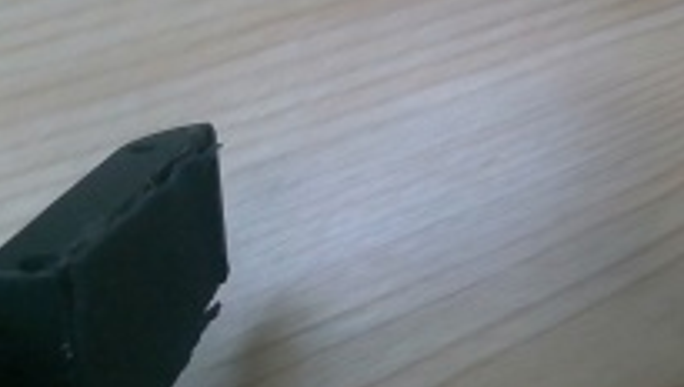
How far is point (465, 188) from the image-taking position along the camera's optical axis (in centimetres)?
12.0

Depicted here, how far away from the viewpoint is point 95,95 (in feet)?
0.44

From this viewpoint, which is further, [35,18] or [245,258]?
[35,18]

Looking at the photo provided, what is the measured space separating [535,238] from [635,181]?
2.1 cm

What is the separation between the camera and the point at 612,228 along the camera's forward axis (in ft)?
0.38

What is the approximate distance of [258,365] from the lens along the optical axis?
0.11m

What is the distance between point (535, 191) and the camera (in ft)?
0.39

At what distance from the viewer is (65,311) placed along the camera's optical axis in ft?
0.22

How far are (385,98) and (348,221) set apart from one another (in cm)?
2.4

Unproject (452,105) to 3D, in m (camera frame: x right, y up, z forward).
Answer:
(0.020, 0.016, 0.126)

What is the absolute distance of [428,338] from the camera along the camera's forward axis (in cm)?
11.1

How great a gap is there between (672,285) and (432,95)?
5.1 centimetres

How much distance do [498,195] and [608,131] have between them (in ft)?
0.08

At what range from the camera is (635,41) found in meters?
0.13

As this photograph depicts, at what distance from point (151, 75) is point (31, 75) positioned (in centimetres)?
2.2

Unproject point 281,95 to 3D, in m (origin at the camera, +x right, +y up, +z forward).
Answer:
(-0.010, 0.018, 0.130)

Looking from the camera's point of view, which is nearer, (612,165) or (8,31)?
(612,165)

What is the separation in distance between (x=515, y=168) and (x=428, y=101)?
0.064 feet

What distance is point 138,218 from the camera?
7.7 centimetres

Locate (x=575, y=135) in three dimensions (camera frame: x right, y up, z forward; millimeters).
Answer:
(41, 10, 122)
